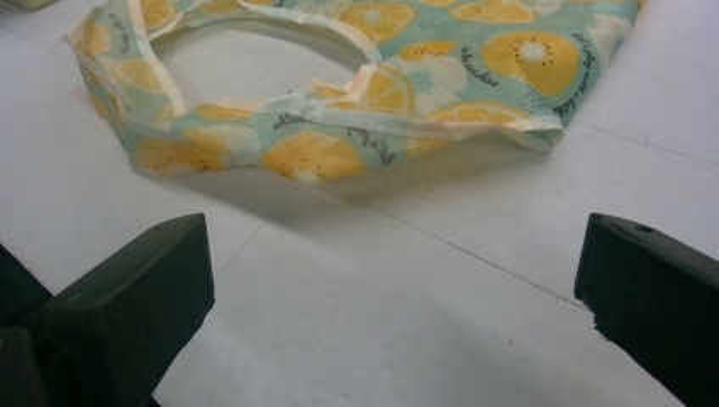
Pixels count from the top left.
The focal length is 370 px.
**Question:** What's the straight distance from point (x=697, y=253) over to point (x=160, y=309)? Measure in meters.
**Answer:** roughly 0.100m

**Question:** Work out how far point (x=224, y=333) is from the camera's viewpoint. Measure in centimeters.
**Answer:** I'd say 14.5cm.

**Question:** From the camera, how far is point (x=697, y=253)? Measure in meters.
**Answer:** Point (x=697, y=253) sits about 0.068m away.

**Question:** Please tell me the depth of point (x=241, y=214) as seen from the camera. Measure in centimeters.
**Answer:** It's 17.6cm away.

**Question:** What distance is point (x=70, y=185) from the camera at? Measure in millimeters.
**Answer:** Maybe 201mm.

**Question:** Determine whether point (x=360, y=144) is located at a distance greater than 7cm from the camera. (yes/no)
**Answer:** yes

